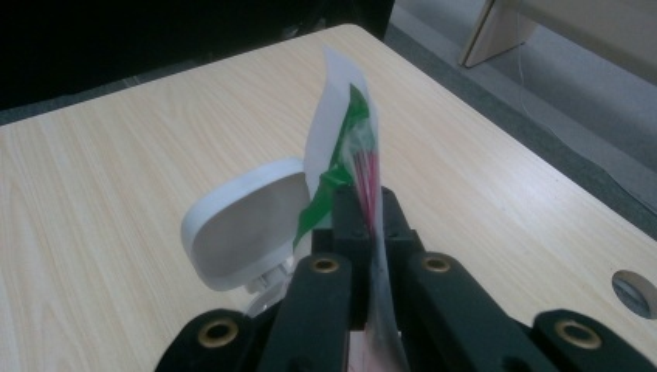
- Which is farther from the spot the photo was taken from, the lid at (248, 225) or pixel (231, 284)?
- I think pixel (231, 284).
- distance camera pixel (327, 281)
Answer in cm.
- Estimated at 6.6 cm.
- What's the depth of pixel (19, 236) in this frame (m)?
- Close to 0.306 m.
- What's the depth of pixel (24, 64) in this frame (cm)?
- Approximately 51.4 cm.
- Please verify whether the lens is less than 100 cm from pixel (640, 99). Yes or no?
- No.
